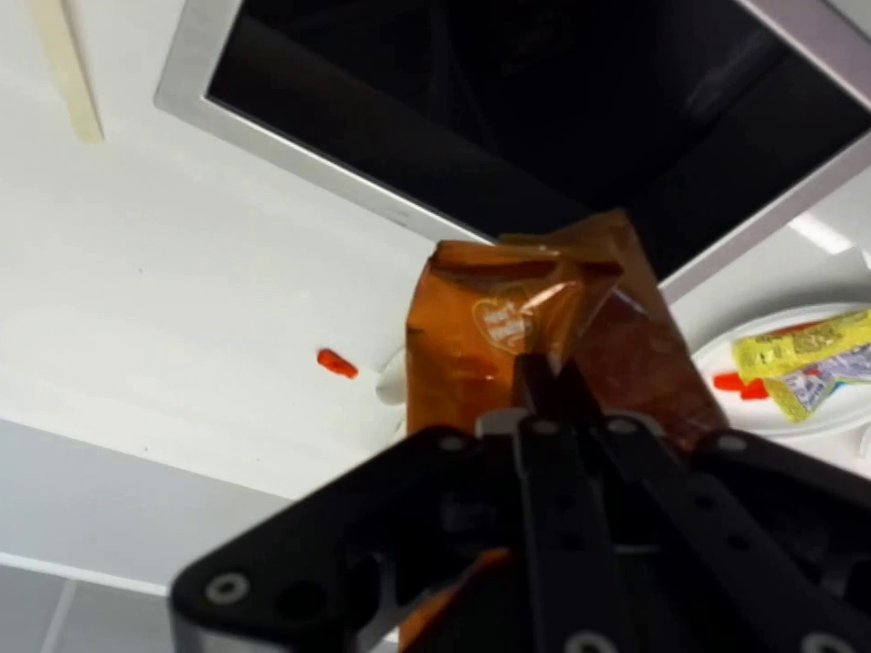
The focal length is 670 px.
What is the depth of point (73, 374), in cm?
46.8
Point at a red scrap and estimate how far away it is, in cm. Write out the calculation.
Pixel: (337, 363)
Endpoints: (317, 351), (354, 377)
Span in the image = √((354 − 317)² + (377 − 351)²) = 45 px
Actual span ≈ 3.1 cm
Depth = focal length × actual span ÷ span in the image = 670 × 3.1 ÷ 45 = 46.2 cm
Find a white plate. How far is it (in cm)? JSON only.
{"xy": [870, 401], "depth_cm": 42.3}
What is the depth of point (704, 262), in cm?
35.5
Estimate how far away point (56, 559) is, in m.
0.492
